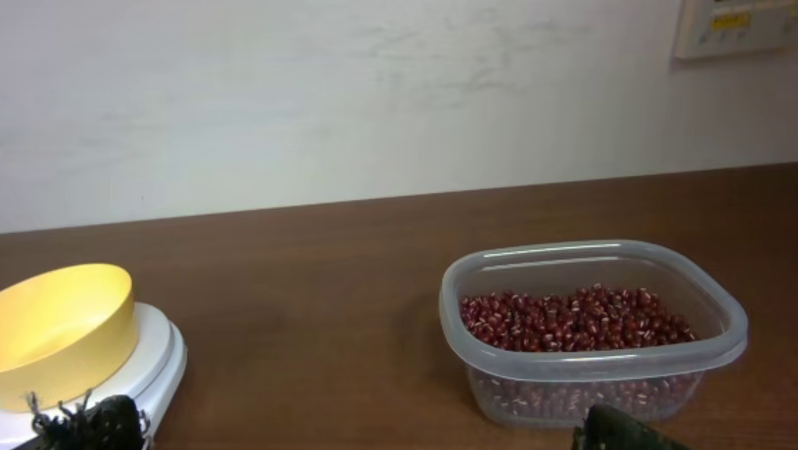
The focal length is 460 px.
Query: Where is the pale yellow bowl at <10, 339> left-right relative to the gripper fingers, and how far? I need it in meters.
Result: left: 0.263 m
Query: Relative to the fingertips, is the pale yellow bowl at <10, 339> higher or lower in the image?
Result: higher
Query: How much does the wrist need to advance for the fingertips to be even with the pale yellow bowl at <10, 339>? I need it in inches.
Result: 8.1 in
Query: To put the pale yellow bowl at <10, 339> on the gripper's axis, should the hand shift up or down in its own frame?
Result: down
